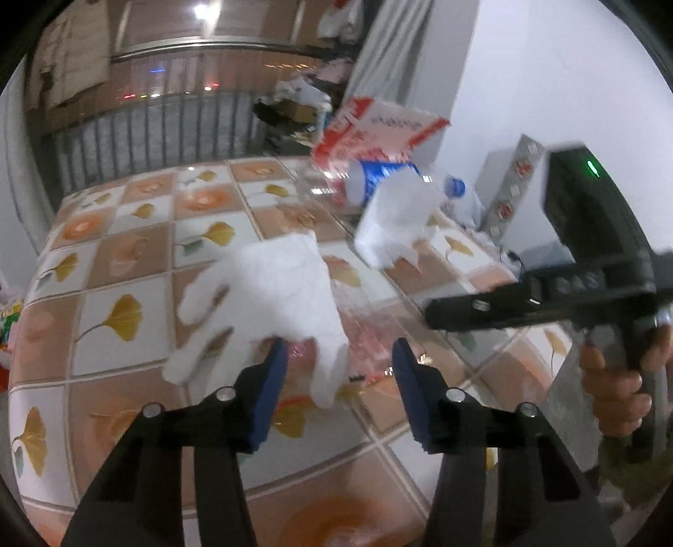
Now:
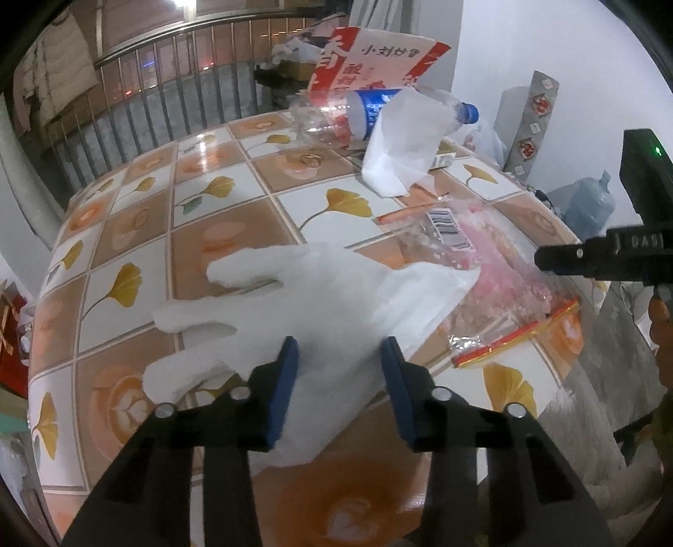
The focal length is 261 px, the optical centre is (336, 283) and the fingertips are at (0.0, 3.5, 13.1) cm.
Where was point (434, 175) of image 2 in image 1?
[418, 249]
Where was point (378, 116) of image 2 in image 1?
[376, 190]
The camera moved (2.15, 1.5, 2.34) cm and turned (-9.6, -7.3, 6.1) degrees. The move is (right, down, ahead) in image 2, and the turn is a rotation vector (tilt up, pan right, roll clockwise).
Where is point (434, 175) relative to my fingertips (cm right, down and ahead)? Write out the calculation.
Match in image 1: (418, 249)
Lens distortion: too large to triangulate
Depth ~ 26.5 cm
Right of the camera ~ 11.2 cm
Down from the camera ~ -12.3 cm
Offset = (right, down, depth) - fingertips = (11.2, -12.3, 26.5) - (0.0, 3.5, 13.1) = (11.2, -15.8, 13.4) cm
Is that point where the fingertips would close? no
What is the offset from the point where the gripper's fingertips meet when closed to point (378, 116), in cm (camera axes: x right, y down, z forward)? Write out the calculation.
Match in image 1: (376, 190)
Lens distortion: too large to triangulate
Depth ~ 21.9 cm
Right of the camera ~ 4.2 cm
Down from the camera ~ -16.6 cm
Offset = (right, down, depth) - fingertips = (4.2, -16.6, 21.9) - (0.0, 3.5, 13.1) = (4.2, -20.1, 8.8) cm
Is that point where the fingertips would close? no
